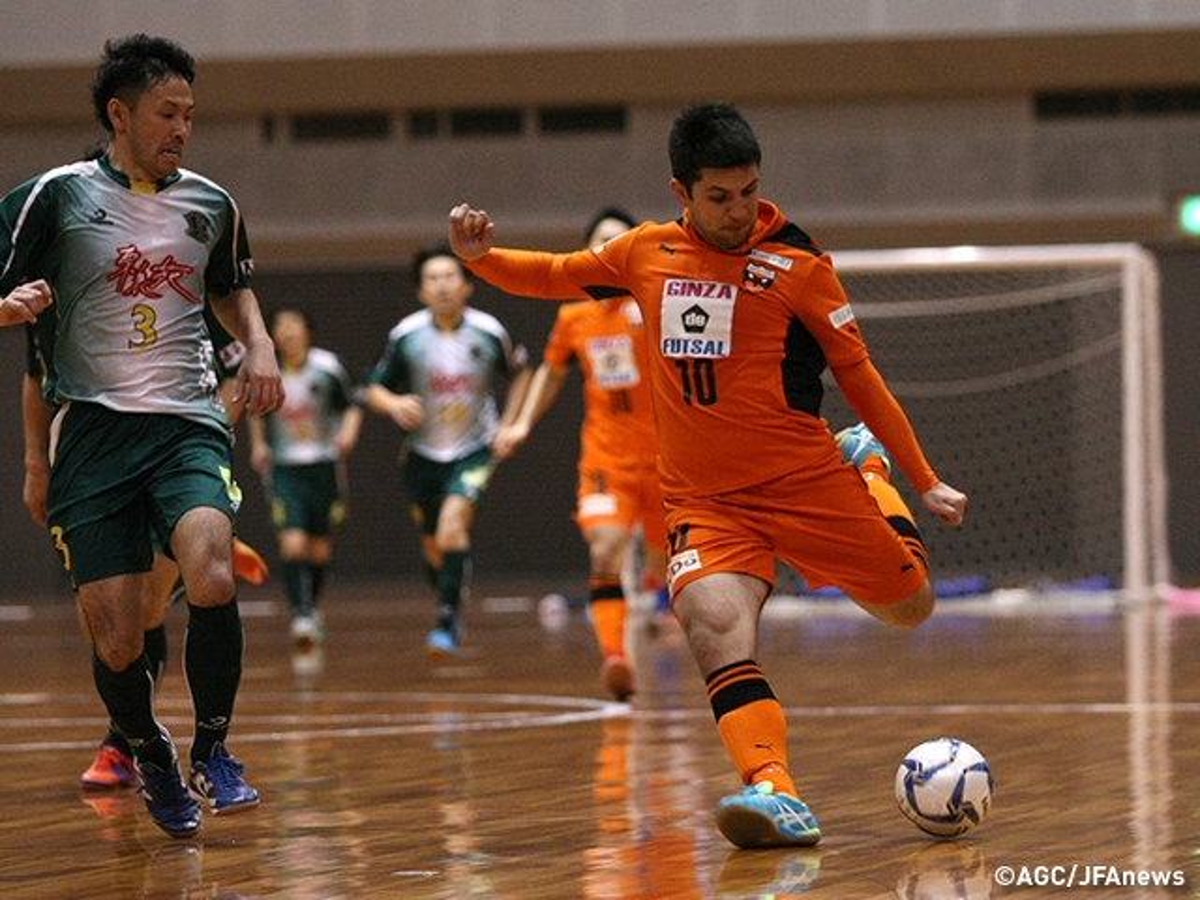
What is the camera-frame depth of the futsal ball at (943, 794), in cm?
851.6
